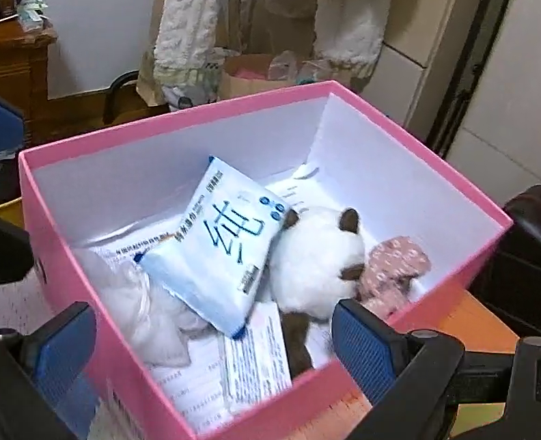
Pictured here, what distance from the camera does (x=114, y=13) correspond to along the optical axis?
145.4 centimetres

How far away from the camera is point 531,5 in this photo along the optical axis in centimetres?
85.7

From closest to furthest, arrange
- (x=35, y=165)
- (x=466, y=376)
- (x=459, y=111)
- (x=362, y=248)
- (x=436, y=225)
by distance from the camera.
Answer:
(x=466, y=376) < (x=35, y=165) < (x=362, y=248) < (x=436, y=225) < (x=459, y=111)

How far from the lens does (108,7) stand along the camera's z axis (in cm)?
142.2

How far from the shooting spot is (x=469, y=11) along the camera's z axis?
112.7cm

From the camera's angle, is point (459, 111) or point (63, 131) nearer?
point (459, 111)

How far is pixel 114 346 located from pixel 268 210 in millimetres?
180

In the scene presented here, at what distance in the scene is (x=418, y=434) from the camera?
2.66 inches

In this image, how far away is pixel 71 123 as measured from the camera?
1.584 metres

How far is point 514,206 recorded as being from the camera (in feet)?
2.854

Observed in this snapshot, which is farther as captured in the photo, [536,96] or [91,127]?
[91,127]

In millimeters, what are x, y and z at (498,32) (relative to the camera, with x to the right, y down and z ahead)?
(489, -382, 944)

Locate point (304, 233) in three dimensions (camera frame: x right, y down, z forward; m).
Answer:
(0.024, 0.010, 0.368)

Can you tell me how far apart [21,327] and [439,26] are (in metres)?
1.141

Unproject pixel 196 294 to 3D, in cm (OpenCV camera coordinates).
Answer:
(-4.7, 4.7, 32.2)

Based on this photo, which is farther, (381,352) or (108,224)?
(108,224)

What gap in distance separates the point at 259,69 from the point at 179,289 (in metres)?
1.059

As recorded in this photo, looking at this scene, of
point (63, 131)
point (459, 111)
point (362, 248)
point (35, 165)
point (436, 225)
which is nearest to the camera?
point (35, 165)

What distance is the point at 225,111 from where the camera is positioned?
0.386 meters

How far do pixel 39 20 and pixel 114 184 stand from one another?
2.775ft

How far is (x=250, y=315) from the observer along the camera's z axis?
35.1 centimetres

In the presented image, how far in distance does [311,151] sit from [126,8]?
124.5cm

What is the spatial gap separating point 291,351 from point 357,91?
114.8 cm
